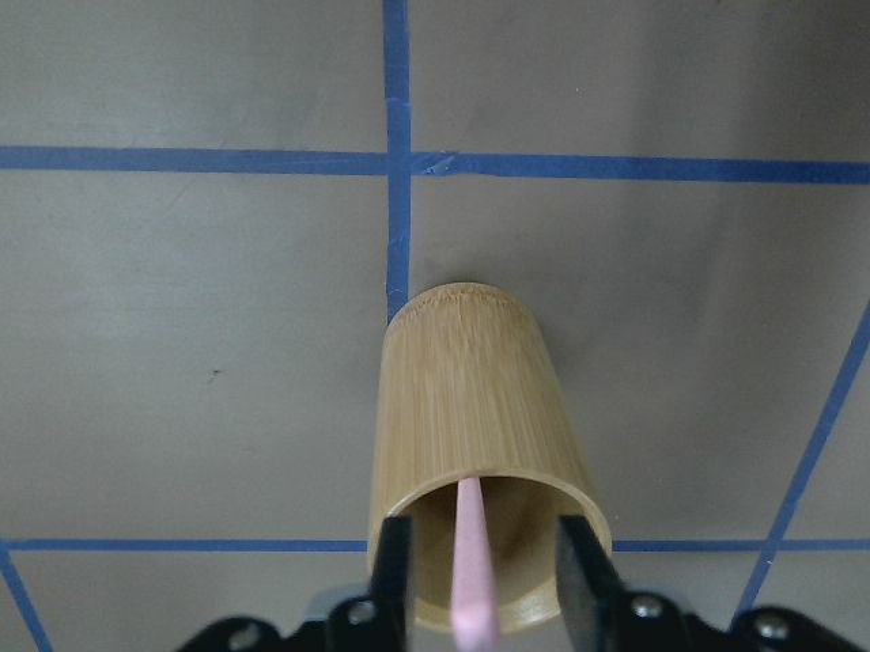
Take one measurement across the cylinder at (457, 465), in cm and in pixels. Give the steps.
True size ≈ 7.6 cm
Endpoints: (371, 495), (572, 426)
Size in the image = √((572 - 371)² + (495 - 426)²) = 213 px
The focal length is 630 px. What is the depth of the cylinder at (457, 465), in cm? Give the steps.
Distance from the camera = focal length × true size / size in the image = 630 × 7.6 / 213 = 22.5 cm
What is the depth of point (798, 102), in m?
0.262
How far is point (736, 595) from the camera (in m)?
0.427
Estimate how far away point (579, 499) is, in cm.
19.9
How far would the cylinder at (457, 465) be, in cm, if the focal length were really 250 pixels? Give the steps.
Distance from the camera = focal length × true size / size in the image = 250 × 7.6 / 213 = 8.9 cm
